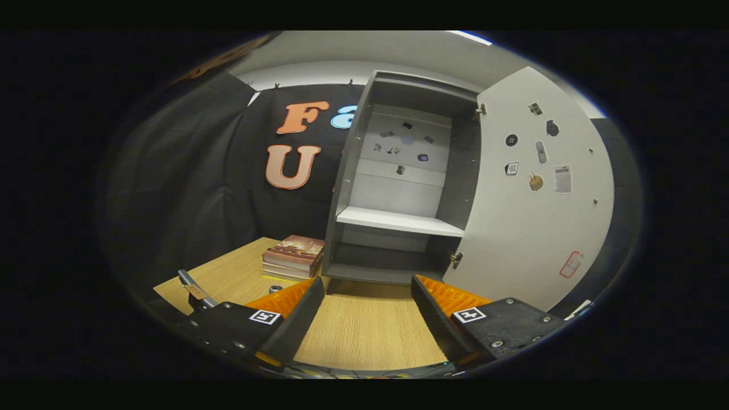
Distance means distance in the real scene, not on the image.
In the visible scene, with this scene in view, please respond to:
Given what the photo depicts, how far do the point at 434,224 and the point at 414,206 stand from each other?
22.4cm

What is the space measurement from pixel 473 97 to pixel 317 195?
3.045 feet

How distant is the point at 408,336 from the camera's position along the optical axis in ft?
1.097

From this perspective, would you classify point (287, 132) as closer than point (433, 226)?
No

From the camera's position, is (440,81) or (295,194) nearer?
(440,81)

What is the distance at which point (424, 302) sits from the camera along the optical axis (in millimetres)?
106

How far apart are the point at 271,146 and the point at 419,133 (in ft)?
2.750

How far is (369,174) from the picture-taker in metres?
0.780

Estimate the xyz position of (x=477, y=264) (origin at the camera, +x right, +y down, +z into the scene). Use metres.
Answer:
(0.282, 0.157, 0.376)

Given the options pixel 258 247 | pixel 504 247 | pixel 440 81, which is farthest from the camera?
pixel 258 247

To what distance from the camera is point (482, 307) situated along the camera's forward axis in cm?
6.8

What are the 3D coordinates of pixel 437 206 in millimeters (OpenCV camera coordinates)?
(331, -13, 788)

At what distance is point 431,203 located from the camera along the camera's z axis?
2.585ft

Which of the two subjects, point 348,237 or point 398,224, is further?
point 348,237

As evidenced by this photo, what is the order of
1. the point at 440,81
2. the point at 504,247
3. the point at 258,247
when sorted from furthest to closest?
the point at 258,247 > the point at 440,81 > the point at 504,247

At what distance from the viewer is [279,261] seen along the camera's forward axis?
0.559 metres

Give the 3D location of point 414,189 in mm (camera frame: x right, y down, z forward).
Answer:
(217, -98, 784)

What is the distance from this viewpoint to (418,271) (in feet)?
2.014

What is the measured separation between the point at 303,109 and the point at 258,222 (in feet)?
2.785

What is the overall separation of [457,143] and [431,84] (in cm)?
30.0

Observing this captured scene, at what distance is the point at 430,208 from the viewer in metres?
0.791

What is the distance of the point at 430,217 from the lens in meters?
0.795

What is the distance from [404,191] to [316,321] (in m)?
0.657
